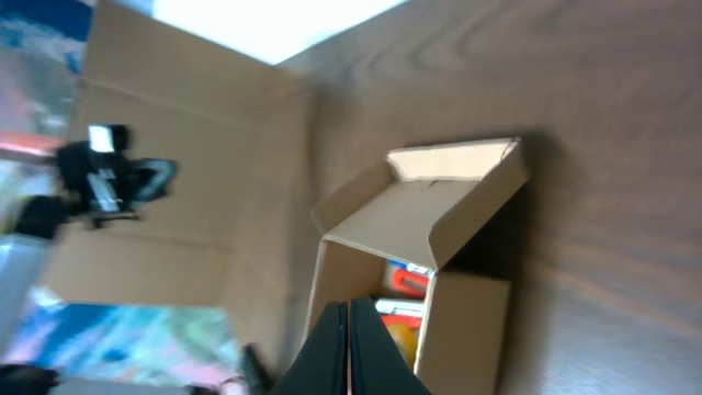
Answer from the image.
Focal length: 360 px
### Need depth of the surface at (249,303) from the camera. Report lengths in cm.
93.8 centimeters

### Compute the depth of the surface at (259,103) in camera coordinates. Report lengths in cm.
112.8 centimeters

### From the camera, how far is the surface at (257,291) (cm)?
90.5 centimeters

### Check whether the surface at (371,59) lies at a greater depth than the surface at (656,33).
Yes

